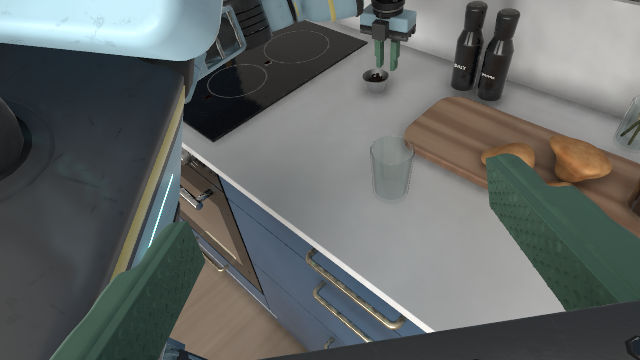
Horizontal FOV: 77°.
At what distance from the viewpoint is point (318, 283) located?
33.10 inches

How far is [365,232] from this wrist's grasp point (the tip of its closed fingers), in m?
0.52

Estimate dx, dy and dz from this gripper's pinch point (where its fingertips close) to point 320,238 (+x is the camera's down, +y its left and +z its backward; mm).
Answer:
(84, 5, -513)

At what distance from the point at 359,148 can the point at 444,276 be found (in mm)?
313

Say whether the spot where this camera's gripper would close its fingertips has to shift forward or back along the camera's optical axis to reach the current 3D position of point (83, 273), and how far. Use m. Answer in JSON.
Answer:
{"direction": "forward", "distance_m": 0.048}

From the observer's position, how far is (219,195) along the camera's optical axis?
3.243 feet

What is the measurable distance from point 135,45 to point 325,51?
3.173ft

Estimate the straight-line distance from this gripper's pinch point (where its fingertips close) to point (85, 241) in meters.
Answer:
0.14

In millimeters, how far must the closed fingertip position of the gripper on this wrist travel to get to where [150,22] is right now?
100

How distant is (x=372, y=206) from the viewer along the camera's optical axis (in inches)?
27.65

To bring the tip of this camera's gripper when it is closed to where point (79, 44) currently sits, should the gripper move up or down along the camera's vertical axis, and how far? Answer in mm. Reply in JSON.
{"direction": "up", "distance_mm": 71}

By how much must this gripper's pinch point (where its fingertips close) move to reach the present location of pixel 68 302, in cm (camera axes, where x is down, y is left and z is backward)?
(4.5, 12.3, -3.7)

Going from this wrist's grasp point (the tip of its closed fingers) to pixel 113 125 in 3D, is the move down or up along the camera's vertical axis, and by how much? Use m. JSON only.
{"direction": "up", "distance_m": 0.049}

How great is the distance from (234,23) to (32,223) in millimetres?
553

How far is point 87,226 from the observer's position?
21.6cm

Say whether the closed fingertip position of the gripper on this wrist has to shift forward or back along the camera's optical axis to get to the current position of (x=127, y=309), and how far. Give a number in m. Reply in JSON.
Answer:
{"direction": "back", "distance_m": 0.041}

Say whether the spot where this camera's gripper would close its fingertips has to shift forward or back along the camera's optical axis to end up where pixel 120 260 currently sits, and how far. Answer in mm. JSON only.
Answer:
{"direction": "forward", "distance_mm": 75}

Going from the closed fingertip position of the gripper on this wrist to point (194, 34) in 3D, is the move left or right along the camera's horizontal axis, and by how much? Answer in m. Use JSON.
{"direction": "left", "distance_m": 0.058}

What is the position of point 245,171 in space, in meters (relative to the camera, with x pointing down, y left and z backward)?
(-0.017, 0.146, -0.793)

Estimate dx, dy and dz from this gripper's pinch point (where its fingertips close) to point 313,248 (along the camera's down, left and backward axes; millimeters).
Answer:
(108, 17, -561)
